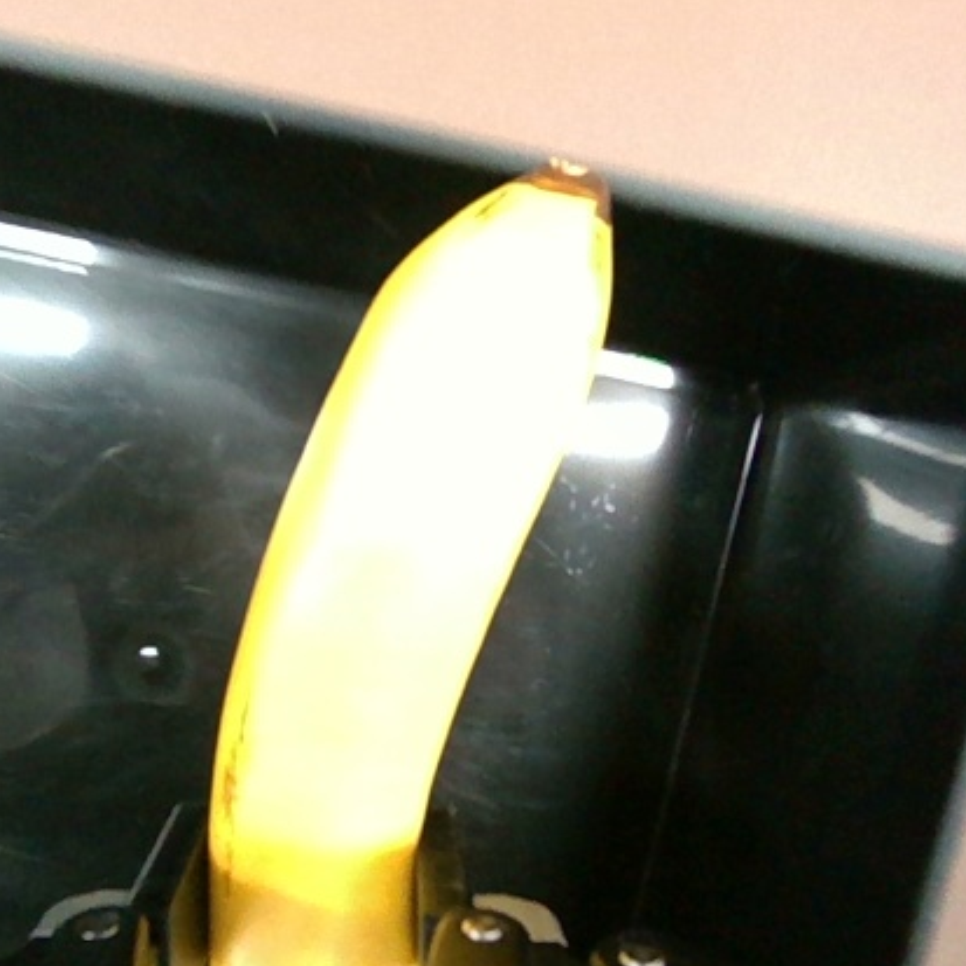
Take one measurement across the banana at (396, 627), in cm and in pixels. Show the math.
True size ≈ 3.5 cm
Edges: (256, 588), (479, 651)
Apparent size = sqrt((479 - 256)^2 + (651 - 588)^2) = 232 px
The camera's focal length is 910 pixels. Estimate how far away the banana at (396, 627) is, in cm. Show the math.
Depth = focal length * true size / apparent size = 910 * 3.5 / 232 = 13.7 cm
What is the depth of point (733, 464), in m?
0.246
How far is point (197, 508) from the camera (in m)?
0.246
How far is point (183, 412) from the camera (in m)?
0.243
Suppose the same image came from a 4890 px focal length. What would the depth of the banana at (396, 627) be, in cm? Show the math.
Depth = focal length * true size / apparent size = 4890 * 3.5 / 232 = 73.8 cm
